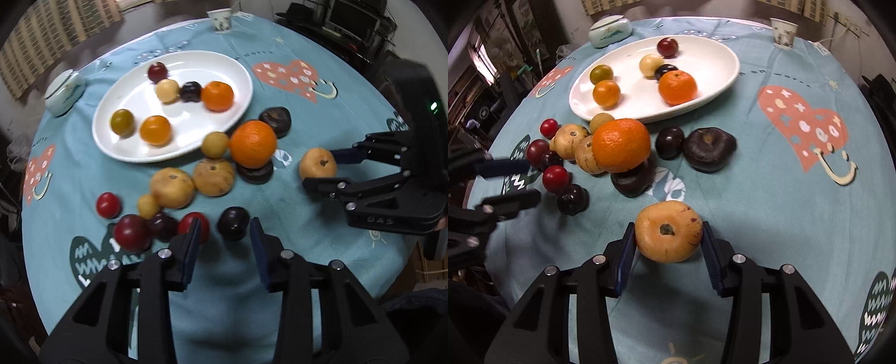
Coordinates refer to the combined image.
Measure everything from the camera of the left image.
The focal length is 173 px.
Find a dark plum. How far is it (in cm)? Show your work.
Position in the image: (233, 223)
Edges: (228, 241), (236, 206)
Size in the image = √((236 − 228)² + (241 − 206)²) = 36 px
True size ≈ 3.3 cm
Distance from the camera = focal length × true size ÷ size in the image = 173 × 3.3 ÷ 36 = 15.9 cm
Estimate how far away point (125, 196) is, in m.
0.18
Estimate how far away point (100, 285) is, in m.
0.05
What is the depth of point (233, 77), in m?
0.25
